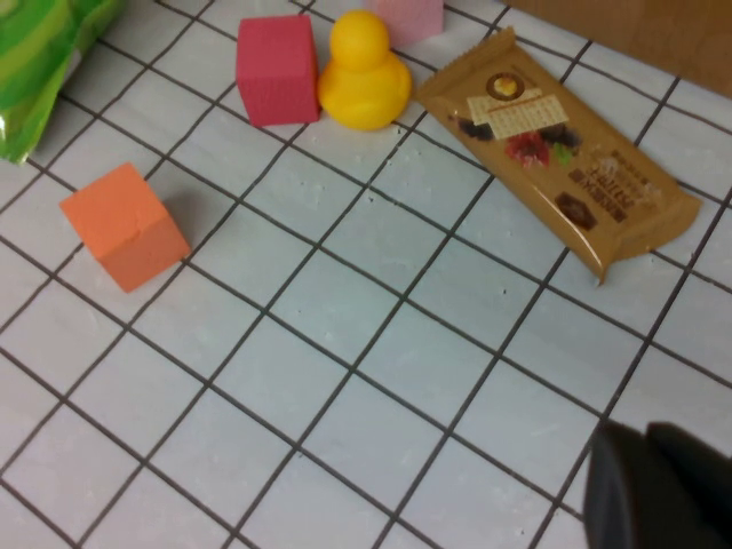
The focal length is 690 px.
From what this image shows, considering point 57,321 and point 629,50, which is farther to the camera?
point 629,50

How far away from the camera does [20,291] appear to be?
32.4 centimetres

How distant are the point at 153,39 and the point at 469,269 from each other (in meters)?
0.223

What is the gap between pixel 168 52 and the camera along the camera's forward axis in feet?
1.260

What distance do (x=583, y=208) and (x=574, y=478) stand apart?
0.115 metres

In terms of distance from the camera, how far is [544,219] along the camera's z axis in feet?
1.022

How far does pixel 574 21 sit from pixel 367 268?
0.572ft

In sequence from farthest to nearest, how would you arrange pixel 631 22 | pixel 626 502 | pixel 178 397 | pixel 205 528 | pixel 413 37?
1. pixel 413 37
2. pixel 631 22
3. pixel 178 397
4. pixel 205 528
5. pixel 626 502

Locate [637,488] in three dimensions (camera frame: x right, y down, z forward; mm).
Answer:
(37, 26, 93)

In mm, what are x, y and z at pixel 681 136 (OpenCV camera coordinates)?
(153, -74, 337)

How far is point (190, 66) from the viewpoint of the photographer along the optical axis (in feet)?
1.241

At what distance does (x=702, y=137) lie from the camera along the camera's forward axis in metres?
0.336

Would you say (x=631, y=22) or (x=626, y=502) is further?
(x=631, y=22)

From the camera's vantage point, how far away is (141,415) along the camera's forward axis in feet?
0.962

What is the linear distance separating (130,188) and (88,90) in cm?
10.7

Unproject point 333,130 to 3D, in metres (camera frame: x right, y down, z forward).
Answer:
(-0.015, -0.081, 0.352)

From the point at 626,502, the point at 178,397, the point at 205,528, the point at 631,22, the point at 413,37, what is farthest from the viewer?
the point at 413,37

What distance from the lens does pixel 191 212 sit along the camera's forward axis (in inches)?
13.25

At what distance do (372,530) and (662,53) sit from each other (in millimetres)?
268

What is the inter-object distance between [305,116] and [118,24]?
134mm

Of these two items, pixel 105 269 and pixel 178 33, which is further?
pixel 178 33

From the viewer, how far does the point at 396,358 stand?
297 millimetres

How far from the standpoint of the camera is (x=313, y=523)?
27.0 cm
